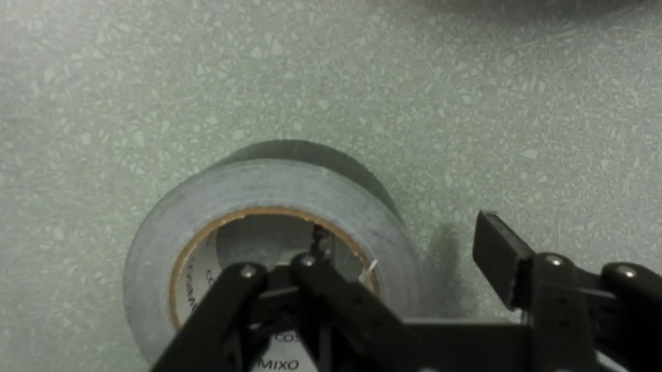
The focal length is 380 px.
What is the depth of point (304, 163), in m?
0.14
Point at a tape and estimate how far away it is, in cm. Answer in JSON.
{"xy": [240, 215], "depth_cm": 13.8}
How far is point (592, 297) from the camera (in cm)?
11.2
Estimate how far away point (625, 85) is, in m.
0.17
